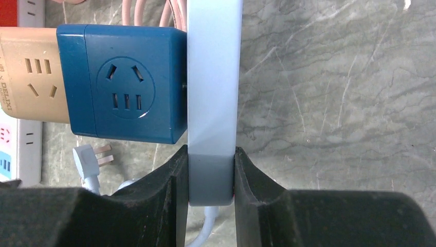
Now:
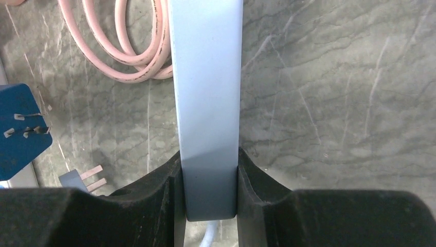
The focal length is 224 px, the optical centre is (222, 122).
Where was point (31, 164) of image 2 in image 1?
[40, 141]
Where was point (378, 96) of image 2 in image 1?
[348, 96]
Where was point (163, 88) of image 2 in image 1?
hidden
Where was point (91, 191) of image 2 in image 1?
[96, 169]
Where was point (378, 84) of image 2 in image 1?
[348, 87]
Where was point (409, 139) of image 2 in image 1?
[368, 129]
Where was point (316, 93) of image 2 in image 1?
[305, 91]
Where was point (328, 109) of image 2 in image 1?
[313, 104]
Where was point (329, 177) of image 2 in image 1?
[310, 159]
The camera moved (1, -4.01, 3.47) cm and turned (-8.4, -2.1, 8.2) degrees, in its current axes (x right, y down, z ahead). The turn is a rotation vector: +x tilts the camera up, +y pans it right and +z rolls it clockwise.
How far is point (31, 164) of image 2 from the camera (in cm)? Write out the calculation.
Match in image 1: (40, 141)
Lens distortion: small
With the camera's turn undone = (40, 141) rotated by (8.4, 2.1, -8.2) degrees = (57, 132)
Shift in y = 132 - 164 = -32 px
Pixels from centre = 132 - 122 = 10 px
Depth = (focal length · move down - pixels from centre · move ahead) / shift = (224 · (-4.01) - 10 · 3.47) / (-32) = (-898.24 - 34.7) / (-32) = -932.94 / (-32) = 29.2 cm
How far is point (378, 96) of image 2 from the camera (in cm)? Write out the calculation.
Match in image 1: (348, 96)
Lens distortion: small
With the camera's turn undone = (348, 96) rotated by (8.4, 2.1, -8.2) degrees = (356, 41)
Shift in y = 41 - 96 = -55 px
Pixels from centre = 41 - 122 = -81 px
Depth = (focal length · move down - pixels from centre · move ahead) / shift = (224 · (-4.01) - (-81) · 3.47) / (-55) = (-898.24 - (-281.07)) / (-55) = -617.17 / (-55) = 11.2 cm
